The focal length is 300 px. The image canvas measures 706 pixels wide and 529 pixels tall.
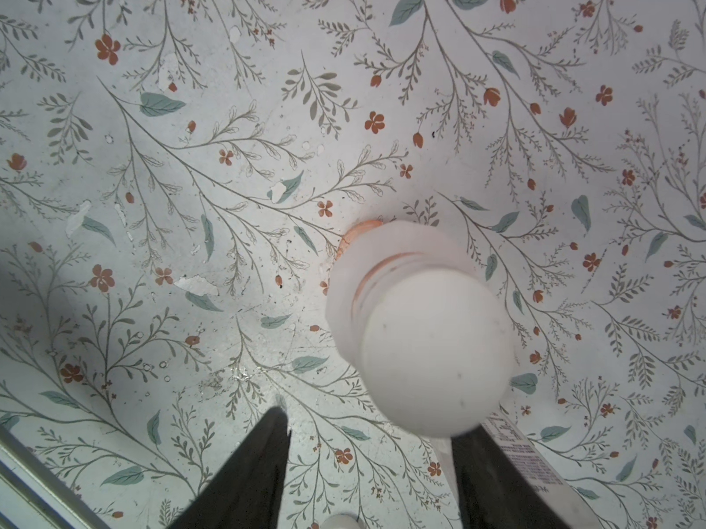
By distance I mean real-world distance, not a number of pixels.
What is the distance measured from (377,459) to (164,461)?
18.5 centimetres

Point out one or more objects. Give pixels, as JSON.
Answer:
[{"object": "white cap", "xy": [434, 352]}]

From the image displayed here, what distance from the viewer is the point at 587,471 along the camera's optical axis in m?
0.291

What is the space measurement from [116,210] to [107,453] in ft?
0.621

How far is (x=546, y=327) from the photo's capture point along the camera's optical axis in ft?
0.895

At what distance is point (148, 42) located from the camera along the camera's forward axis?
23.2 centimetres

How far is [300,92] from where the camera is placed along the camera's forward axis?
241 millimetres

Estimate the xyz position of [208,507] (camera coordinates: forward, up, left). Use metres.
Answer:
(0.066, -0.049, 0.031)

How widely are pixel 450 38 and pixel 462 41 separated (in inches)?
0.43

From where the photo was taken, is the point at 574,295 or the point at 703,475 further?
the point at 703,475

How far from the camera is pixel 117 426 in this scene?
26.0 centimetres

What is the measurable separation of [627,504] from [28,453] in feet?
1.835

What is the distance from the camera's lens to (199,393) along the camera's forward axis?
0.261m

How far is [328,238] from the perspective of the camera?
0.254 metres

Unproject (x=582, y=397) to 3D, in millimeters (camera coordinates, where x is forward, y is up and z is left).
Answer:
(282, -123, -228)

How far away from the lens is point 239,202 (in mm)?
247

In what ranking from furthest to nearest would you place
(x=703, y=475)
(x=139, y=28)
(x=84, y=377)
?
(x=703, y=475), (x=84, y=377), (x=139, y=28)

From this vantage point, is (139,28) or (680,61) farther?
(680,61)
